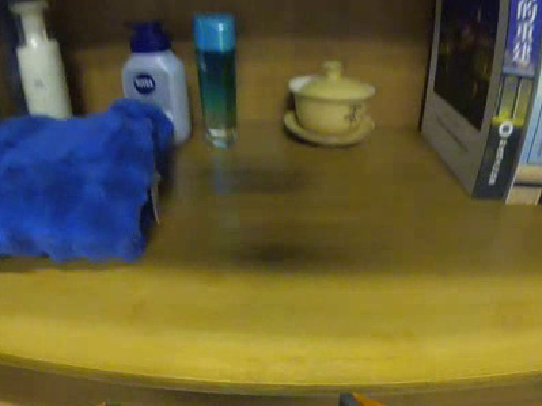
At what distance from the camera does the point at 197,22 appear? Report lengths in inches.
approx. 13.3 in

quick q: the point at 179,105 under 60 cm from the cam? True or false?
true

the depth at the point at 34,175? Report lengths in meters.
approx. 0.239 m

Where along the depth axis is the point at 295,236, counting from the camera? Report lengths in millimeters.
approx. 278 mm

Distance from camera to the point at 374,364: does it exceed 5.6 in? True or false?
true

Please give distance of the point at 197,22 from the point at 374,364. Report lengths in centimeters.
approx. 31.6 cm

